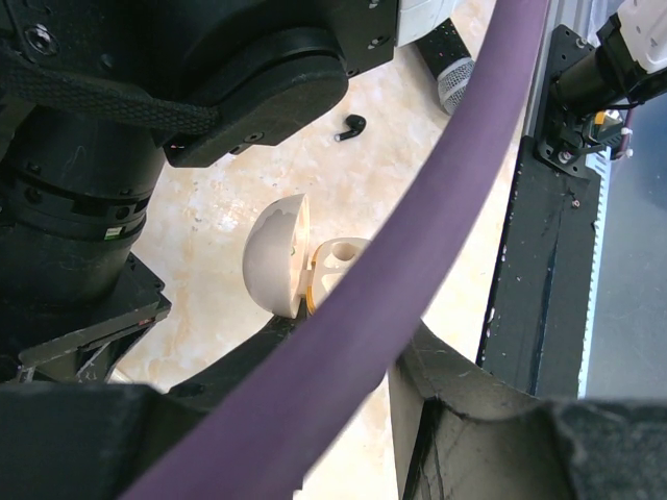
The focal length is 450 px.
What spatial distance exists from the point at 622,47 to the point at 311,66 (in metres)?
0.426

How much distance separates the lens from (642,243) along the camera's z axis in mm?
519

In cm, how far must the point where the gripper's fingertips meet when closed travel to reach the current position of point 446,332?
26.6

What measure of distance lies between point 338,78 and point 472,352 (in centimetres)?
33.5

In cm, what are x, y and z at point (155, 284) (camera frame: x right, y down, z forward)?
(-8.8, 1.7, 22.7)

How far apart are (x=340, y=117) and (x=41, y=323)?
293 mm

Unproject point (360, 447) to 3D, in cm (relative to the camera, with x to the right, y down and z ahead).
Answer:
(2.1, 15.0, 34.1)

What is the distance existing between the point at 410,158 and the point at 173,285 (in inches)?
9.31

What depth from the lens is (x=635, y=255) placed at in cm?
50.8

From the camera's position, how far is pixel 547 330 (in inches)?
16.97

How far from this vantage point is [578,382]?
0.432m

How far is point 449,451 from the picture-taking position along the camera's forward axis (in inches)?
1.92

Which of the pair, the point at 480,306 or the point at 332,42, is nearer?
the point at 332,42

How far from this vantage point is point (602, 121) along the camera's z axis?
513mm

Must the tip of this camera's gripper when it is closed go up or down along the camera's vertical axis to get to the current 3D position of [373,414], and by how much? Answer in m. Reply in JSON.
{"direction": "down", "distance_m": 0.109}

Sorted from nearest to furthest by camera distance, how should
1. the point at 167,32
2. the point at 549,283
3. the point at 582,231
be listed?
the point at 167,32 < the point at 549,283 < the point at 582,231

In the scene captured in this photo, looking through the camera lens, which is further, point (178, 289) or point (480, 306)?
point (480, 306)

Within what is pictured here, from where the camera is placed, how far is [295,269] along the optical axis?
112 mm

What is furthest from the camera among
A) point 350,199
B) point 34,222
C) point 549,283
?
point 549,283

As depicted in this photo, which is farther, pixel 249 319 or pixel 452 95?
pixel 452 95

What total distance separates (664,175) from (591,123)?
15.5 centimetres

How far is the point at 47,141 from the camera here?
14.1 cm

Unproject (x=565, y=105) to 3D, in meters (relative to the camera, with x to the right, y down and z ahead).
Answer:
(0.261, -0.163, 0.495)

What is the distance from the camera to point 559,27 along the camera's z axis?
21.19 inches

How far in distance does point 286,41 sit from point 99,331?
0.143m

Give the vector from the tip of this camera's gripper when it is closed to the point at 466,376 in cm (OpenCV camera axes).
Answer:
(1.9, 0.4, -6.8)

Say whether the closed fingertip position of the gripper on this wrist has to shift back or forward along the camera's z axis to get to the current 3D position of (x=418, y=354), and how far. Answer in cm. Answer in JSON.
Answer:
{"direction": "back", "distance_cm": 5.6}
